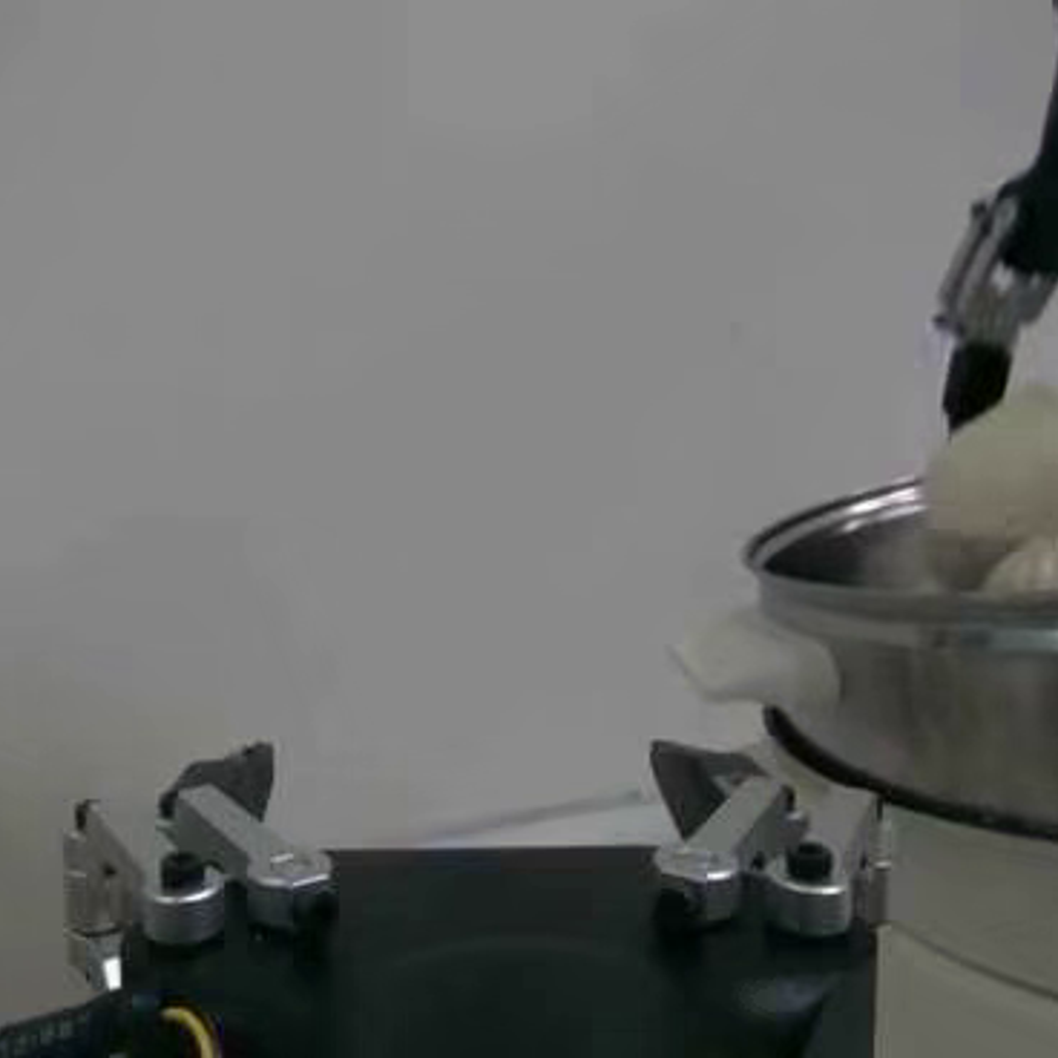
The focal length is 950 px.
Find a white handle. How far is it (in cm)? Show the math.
Location: (748, 659)
Edge pixels: (677, 656), (829, 656)
Size in pixels = 829 − 677 = 152 px
True size ≈ 5.6 cm
Distance = focal length × true size ÷ size in pixels = 950 × 5.6 ÷ 152 = 35.0 cm
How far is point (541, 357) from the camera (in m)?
0.673
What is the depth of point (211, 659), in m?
0.727
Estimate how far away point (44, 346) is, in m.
0.704
